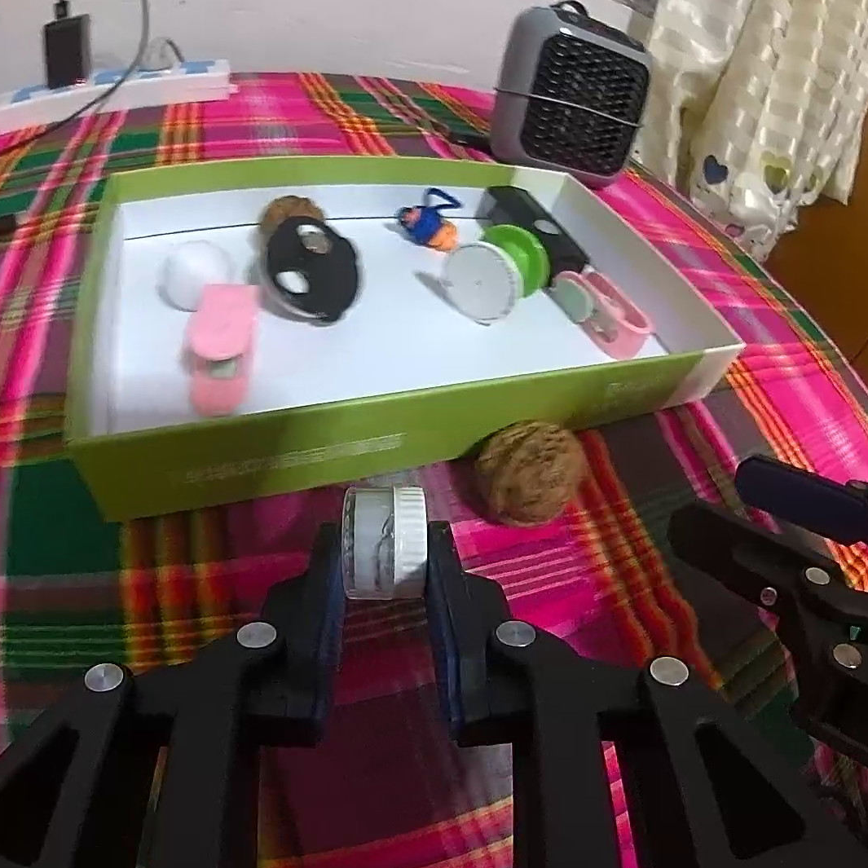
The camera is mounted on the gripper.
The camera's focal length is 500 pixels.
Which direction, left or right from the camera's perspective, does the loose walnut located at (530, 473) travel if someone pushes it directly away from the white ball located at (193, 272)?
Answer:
right
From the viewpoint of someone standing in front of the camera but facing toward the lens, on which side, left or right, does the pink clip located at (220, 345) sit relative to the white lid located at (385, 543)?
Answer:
right
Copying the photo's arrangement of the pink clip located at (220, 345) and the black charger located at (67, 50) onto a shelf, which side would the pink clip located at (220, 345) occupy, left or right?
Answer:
right
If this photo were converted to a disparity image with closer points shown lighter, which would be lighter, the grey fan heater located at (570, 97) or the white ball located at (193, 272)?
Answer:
the white ball
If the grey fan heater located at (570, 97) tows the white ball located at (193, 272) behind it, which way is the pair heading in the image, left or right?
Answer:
right
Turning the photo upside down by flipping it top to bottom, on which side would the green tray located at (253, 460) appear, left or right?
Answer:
left
